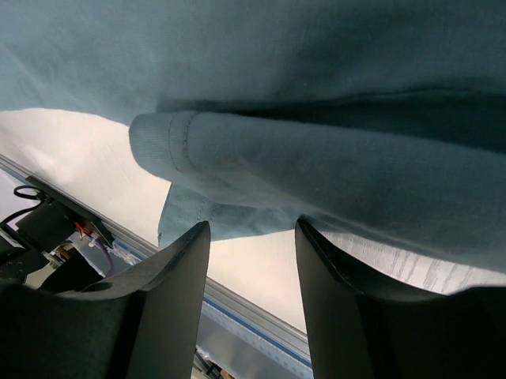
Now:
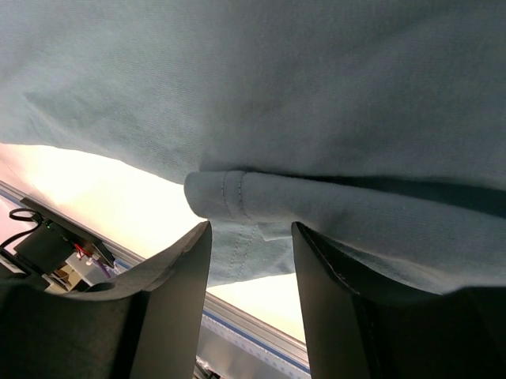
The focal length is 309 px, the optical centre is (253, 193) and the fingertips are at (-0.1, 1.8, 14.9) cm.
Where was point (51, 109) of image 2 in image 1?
[32, 60]
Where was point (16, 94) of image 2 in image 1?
[1, 48]
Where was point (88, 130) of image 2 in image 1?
[61, 77]
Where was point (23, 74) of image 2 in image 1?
[3, 21]
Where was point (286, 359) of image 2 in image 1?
[296, 358]
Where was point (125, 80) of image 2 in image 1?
[91, 13]
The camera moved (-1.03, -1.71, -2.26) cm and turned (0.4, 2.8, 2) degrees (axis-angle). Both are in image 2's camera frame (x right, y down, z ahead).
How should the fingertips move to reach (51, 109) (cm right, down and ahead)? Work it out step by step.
Match in image 1: (32, 60)
Lens distortion: small
Without the rotation = (32, 60) rotated by (-0.4, -2.8, -2) degrees = (4, 66)
Shift in x = 4 - 51 = -47 px
Pixels from centre = 4 - 253 = -249 px
Depth = (focal length * move right - pixels from centre * move ahead) / shift = (309 * (-1.03) - (-249) * (-2.26)) / (-47) = (-318.27 - 562.74) / (-47) = -881.01 / (-47) = 18.7 cm
Right of the camera ≈ -12.4 cm
Down from the camera ≈ -5.2 cm
From the fingertips = (right, down, depth) - fingertips = (-12.4, -5.2, 18.7) - (-0.1, 1.8, 14.9) = (-12.3, -7.0, 3.8) cm
Between the fingers? no
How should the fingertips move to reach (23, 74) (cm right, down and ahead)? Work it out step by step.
Match in image 1: (3, 21)
Lens distortion: small
Without the rotation = (3, 21) rotated by (-0.4, -2.8, -2) degrees = (-28, 26)
Shift in x = -28 - 23 = -51 px
Pixels from centre = -28 - 253 = -281 px
Depth = (focal length * move right - pixels from centre * move ahead) / shift = (309 * (-1.03) - (-281) * (-2.26)) / (-51) = (-318.27 - 635.06) / (-51) = -953.33 / (-51) = 18.7 cm
Right of the camera ≈ -14.1 cm
Down from the camera ≈ -7.3 cm
From the fingertips = (right, down, depth) - fingertips = (-14.1, -7.3, 18.7) - (-0.1, 1.8, 14.9) = (-14.0, -9.1, 3.8) cm
Between the fingers? no
